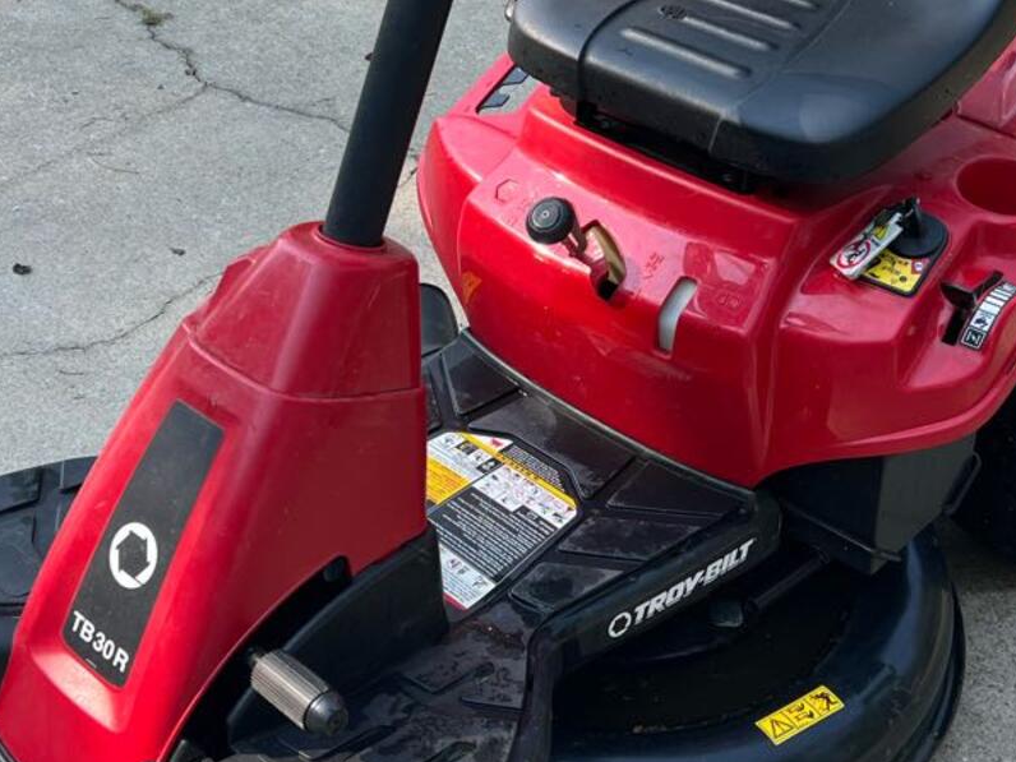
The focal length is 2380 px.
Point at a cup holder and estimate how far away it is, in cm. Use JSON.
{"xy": [1008, 186], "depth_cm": 247.9}
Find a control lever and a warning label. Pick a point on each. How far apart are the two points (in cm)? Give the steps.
Control lever: pixel (577, 239), depth ~ 230.7 cm
Warning label: pixel (490, 511), depth ~ 242.9 cm
Difference across the image ~ 28.2 cm
Depth difference = 242.9 - 230.7 = 12.2 cm
Straight-line distance = sqrt(difference across the image**2 + depth difference**2) = sqrt(28.2**2 + 12.2**2) = 30.7 cm
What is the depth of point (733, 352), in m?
2.311
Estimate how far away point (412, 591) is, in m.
2.184
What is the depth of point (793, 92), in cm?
225.3
